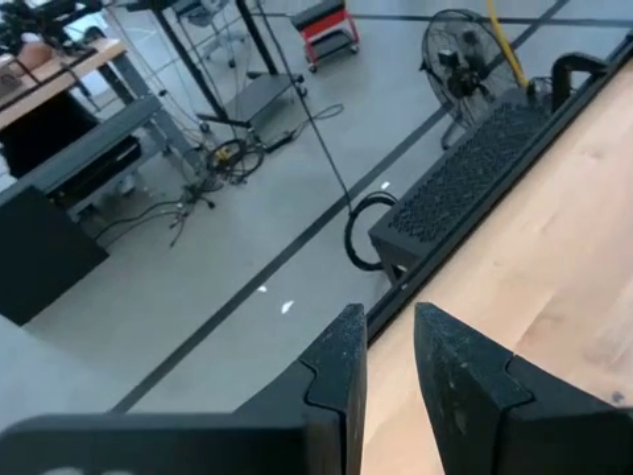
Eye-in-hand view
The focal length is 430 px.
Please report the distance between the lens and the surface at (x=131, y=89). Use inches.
94.8 in
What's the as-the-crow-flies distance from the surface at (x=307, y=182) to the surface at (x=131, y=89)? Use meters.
1.118 m
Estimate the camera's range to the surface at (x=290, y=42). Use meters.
3.674 m
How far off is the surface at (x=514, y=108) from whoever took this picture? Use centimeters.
103.9 cm
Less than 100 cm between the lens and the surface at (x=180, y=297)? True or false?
false
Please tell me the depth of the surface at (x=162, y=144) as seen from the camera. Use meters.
2.682 m
